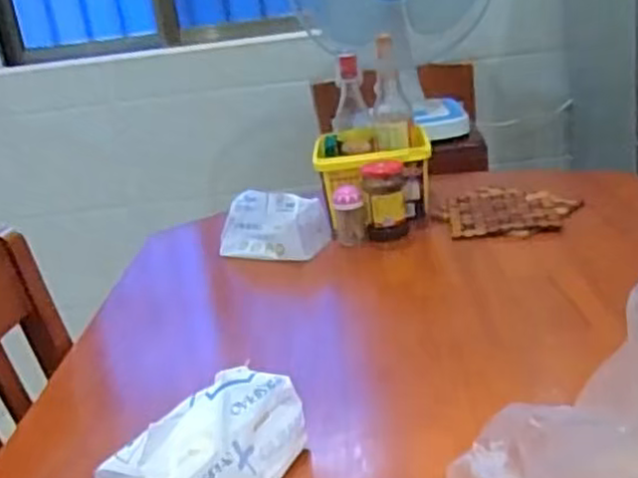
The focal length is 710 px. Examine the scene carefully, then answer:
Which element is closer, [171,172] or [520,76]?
[520,76]

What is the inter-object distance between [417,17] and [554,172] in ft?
1.542

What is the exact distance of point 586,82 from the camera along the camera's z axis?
1.887 meters

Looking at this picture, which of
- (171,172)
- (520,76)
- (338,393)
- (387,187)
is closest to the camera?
(338,393)

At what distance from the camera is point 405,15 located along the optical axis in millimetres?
1542

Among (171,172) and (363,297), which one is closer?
(363,297)

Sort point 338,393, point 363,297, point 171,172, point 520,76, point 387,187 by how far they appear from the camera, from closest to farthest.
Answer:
point 338,393 → point 363,297 → point 387,187 → point 520,76 → point 171,172

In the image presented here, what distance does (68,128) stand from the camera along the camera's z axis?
2.058 meters

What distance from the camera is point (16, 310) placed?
86.2cm

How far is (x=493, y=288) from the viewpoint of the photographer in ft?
2.902

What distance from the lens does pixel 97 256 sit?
212.6 centimetres

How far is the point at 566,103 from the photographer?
76.46 inches

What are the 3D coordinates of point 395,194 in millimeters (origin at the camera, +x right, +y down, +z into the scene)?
(117, -67, 1070)

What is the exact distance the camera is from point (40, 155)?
2.049 m

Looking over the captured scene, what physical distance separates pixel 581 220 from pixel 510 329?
0.353 meters

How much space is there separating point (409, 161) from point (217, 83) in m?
1.214

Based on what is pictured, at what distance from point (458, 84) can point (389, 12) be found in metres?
0.370

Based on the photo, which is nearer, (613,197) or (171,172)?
(613,197)

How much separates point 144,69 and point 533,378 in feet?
5.561

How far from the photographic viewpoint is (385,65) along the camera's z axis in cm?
120.0

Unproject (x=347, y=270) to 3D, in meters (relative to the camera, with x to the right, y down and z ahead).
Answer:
(0.042, 0.045, 1.021)

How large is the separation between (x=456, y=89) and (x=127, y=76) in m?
0.952

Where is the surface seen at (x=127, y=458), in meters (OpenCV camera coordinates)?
(-0.143, 0.165, 0.546)
